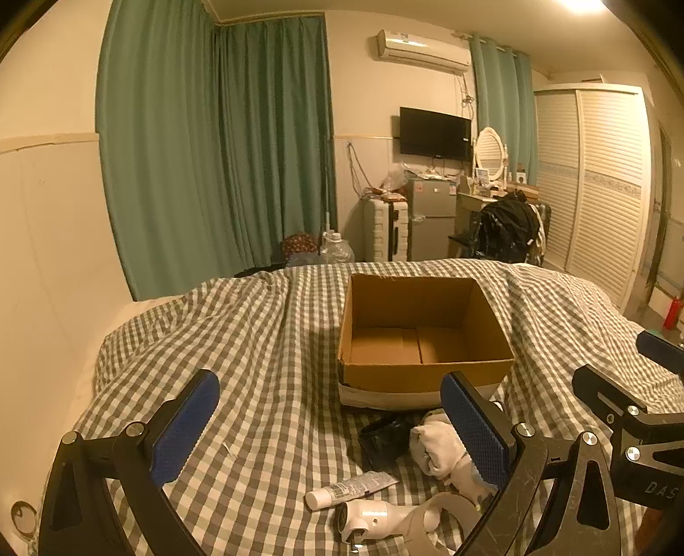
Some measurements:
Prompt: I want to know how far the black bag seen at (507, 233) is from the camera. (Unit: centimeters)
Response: 133

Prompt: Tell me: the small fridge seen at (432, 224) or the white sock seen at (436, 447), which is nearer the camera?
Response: white sock

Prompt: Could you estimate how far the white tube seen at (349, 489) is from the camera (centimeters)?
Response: 21

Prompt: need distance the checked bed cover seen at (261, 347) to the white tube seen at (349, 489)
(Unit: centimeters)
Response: 25

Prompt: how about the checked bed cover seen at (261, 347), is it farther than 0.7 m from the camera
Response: No.

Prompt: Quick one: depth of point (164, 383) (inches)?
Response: 10

